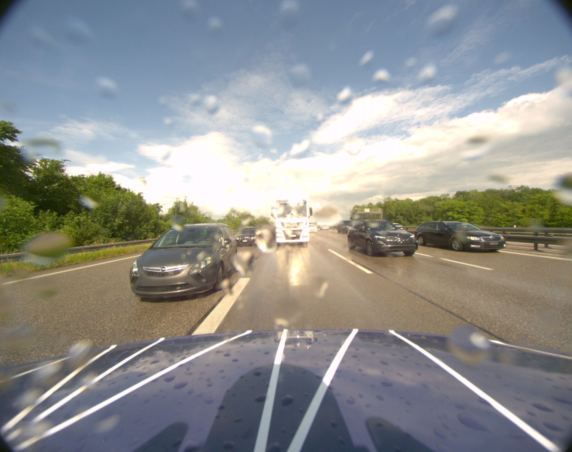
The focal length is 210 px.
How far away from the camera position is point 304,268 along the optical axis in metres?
7.70

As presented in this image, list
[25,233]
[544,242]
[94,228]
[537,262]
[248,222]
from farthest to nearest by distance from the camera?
[248,222], [94,228], [25,233], [544,242], [537,262]

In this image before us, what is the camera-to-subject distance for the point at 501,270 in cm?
644

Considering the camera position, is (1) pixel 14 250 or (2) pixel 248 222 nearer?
(1) pixel 14 250

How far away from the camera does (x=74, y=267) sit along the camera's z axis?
9.74m

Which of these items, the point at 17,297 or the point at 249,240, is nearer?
the point at 17,297

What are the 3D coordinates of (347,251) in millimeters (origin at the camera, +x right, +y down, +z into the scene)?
(3450, 1450, 11654)

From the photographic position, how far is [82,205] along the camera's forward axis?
61.0 ft

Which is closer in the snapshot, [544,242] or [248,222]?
[544,242]

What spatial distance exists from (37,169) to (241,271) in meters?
23.4

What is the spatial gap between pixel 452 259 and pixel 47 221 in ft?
73.6

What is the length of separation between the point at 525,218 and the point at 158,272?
213 feet

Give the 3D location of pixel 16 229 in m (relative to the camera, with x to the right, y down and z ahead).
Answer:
(-14.08, 0.20, 10.78)

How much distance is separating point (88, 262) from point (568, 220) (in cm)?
6423

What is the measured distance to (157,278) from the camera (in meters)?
4.08

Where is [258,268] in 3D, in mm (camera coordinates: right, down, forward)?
(-1051, 1617, 7894)

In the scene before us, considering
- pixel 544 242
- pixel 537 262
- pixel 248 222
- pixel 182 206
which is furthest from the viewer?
pixel 248 222

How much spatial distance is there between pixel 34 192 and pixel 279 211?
1744 cm

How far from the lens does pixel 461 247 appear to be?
959 cm

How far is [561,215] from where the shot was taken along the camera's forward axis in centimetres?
3689

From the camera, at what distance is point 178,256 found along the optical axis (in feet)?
15.4

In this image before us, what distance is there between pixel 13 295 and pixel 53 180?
1571 cm

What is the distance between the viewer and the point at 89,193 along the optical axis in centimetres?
2220
